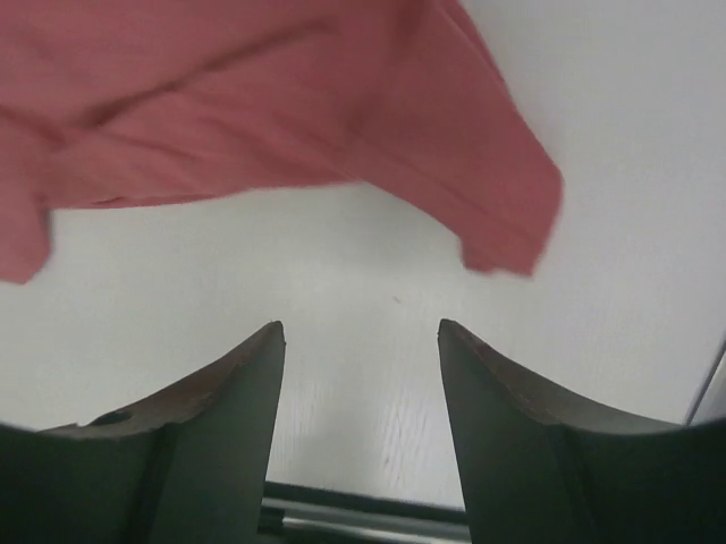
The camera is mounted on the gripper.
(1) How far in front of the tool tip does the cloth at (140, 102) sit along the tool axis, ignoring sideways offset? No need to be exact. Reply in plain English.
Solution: The approach depth from the fingertips to the cloth at (140, 102) is about 16 centimetres.
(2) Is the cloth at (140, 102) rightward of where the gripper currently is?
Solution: no
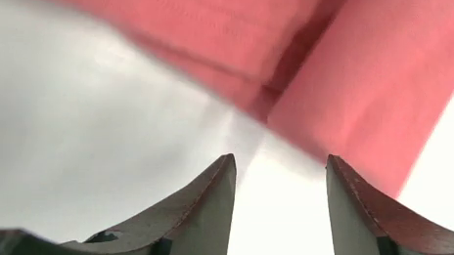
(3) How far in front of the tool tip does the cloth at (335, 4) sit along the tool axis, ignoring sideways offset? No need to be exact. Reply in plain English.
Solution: The approach depth from the fingertips to the cloth at (335, 4) is about 7 centimetres.
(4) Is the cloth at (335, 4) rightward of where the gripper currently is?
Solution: yes
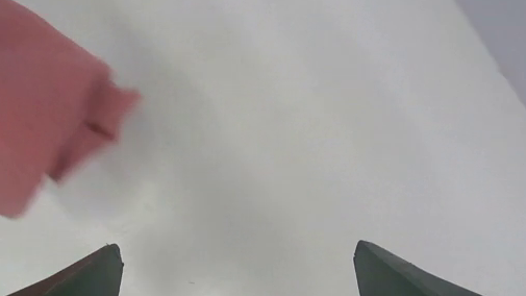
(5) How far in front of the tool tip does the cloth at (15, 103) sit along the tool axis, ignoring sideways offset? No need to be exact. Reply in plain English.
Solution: The approach depth from the fingertips to the cloth at (15, 103) is about 10 centimetres.
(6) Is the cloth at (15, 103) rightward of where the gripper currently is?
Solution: no
